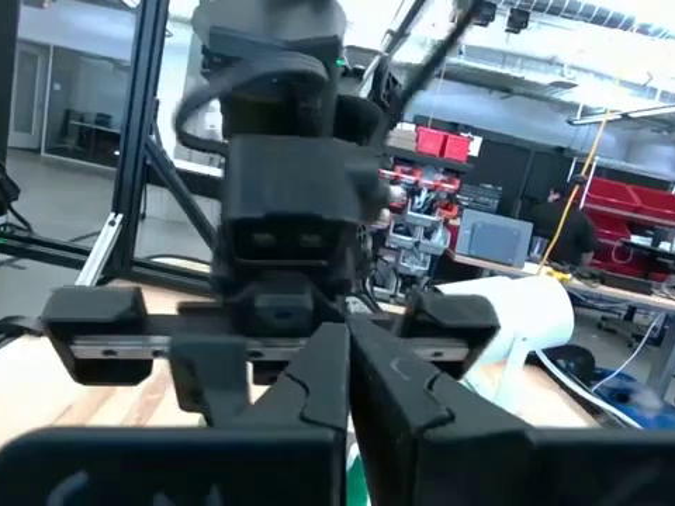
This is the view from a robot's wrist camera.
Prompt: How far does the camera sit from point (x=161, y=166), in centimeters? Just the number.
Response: 69.6

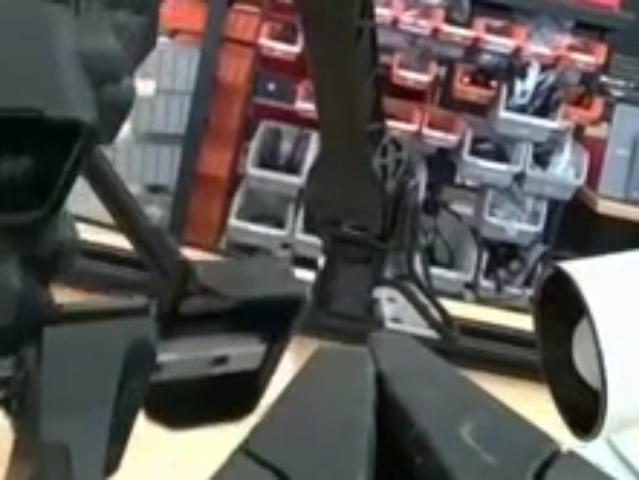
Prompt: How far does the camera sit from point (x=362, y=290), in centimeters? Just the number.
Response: 75.6

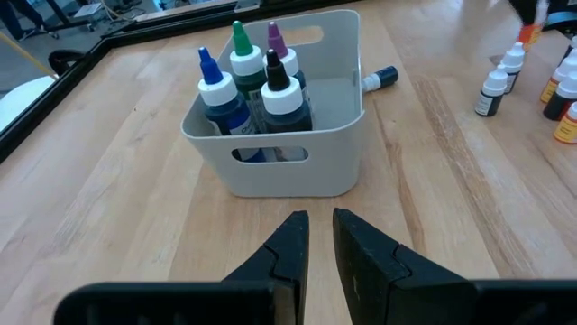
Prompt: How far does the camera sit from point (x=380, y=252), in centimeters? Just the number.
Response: 7.1

